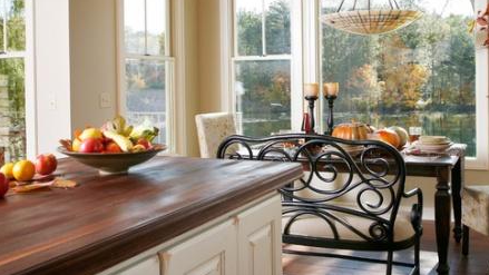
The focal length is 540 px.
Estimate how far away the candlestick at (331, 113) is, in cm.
365.2
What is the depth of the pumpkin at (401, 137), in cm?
353.9
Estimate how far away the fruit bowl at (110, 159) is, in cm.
177.4
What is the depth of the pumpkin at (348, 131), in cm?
329.3
